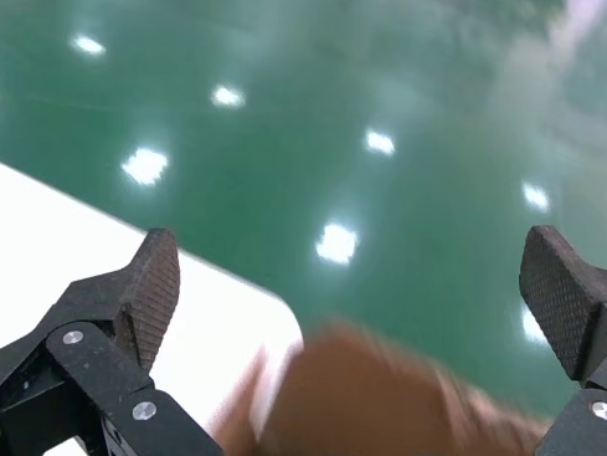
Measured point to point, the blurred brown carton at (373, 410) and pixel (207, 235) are 338 millimetres apart.
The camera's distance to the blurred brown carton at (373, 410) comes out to 382 millimetres.
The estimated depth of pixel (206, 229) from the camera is 659 millimetres.
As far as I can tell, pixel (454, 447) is 373 millimetres from the camera.
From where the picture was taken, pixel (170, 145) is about 749 millimetres away.
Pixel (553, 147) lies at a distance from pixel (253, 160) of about 562 millimetres.
